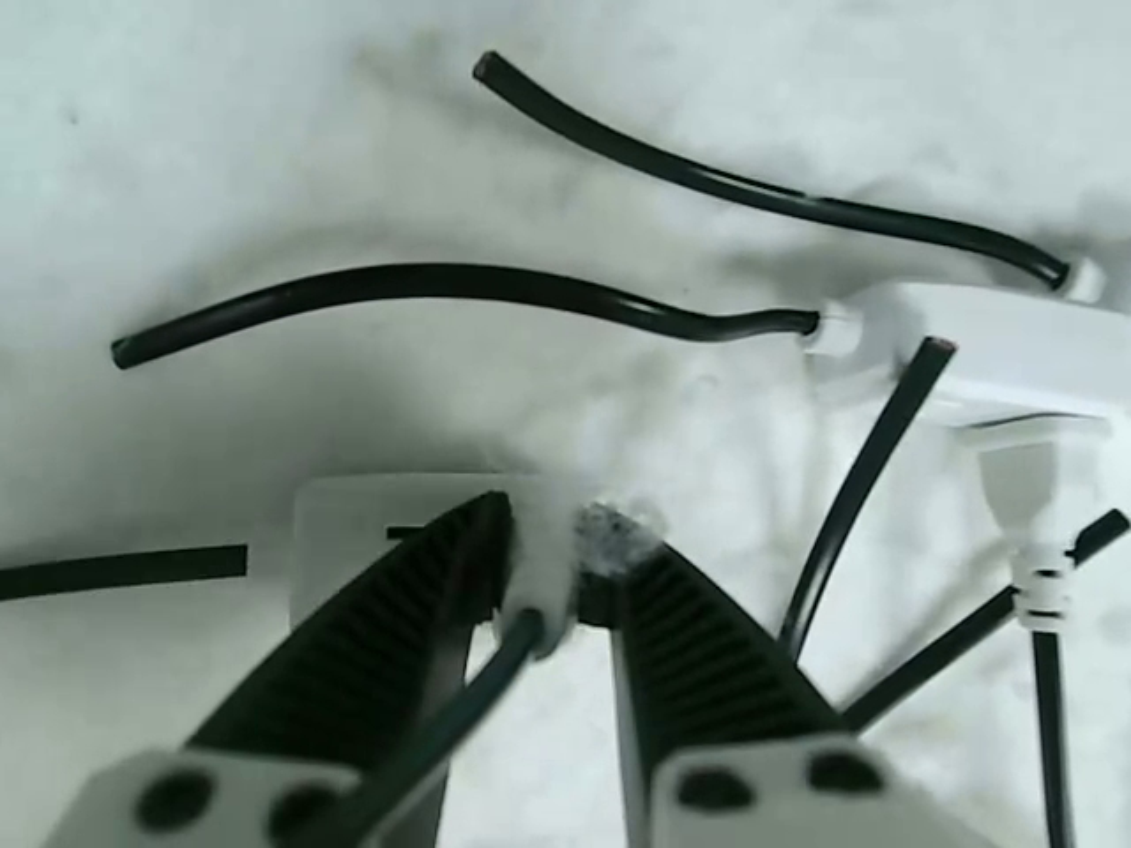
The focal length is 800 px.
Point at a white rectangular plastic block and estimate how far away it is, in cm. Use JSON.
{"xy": [1034, 354], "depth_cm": 14.3}
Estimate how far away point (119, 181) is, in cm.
14.1
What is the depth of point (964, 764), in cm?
17.3
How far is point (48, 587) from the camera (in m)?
0.138
